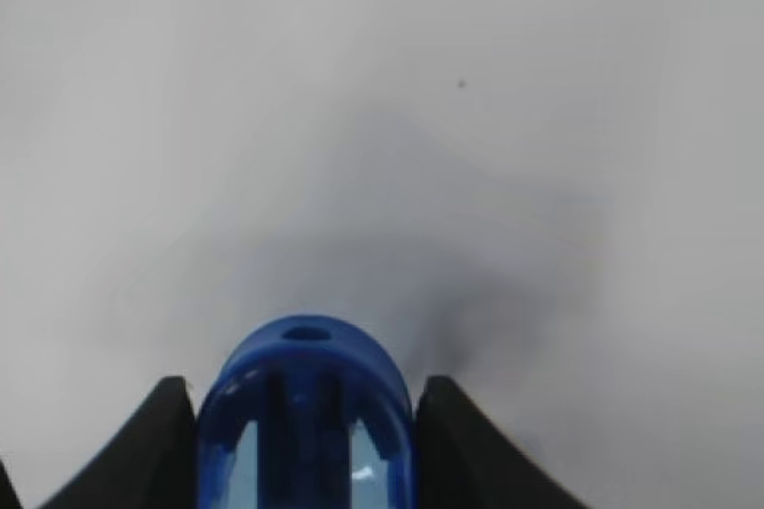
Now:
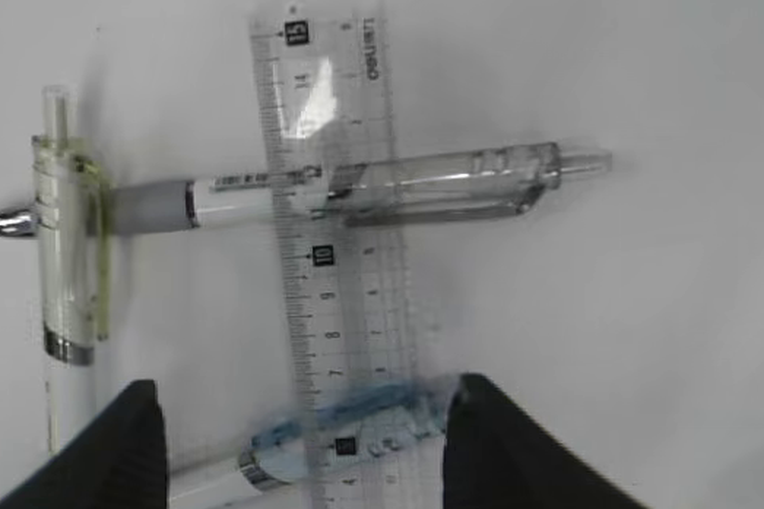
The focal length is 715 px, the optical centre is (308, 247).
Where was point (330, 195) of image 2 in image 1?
out of view
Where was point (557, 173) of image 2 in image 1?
out of view
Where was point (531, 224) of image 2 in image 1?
out of view
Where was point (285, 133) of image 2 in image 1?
out of view
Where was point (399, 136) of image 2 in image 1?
out of view
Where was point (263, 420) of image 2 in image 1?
out of view
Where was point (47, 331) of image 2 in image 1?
out of view
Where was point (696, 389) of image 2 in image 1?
out of view
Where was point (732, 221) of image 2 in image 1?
out of view
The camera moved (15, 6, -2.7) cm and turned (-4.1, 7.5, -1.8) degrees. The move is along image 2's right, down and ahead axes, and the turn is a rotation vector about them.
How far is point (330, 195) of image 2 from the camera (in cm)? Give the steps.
In image 1: out of view, so can't triangulate
Depth ≈ 16.6 cm
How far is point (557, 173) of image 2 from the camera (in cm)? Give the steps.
In image 1: out of view, so can't triangulate
Depth ≈ 16.2 cm
